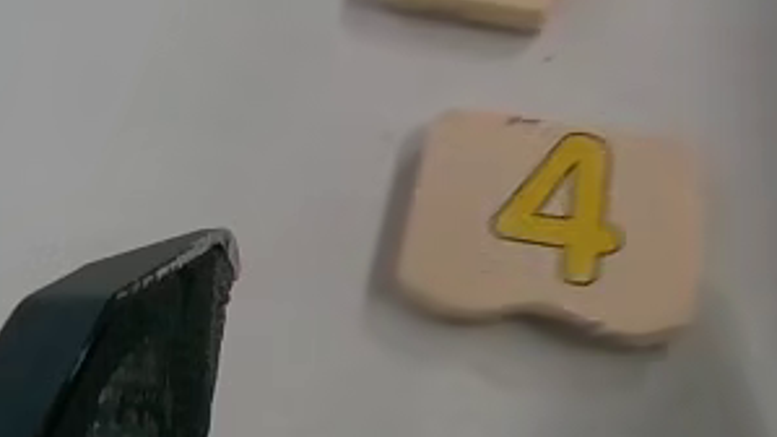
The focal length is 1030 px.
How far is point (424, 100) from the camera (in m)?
0.137
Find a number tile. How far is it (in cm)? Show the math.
Location: (547, 219)
Endpoints: (410, 207), (703, 248)
Apparent span = sqrt((703 - 410)^2 + (248 - 207)^2) = 296 px
True span ≈ 3.6 cm
Distance from the camera = focal length * true span / apparent span = 1030 * 3.6 / 296 = 12.5 cm
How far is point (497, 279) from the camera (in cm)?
12.2
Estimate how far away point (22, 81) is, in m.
0.135
